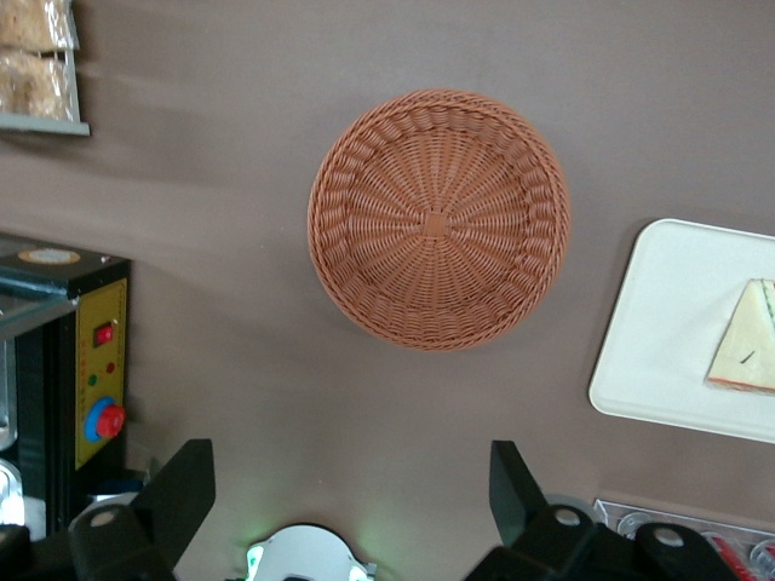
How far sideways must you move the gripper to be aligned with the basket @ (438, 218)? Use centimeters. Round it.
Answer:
Right by 7 centimeters.
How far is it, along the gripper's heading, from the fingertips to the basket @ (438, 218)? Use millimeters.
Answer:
415 millimeters.
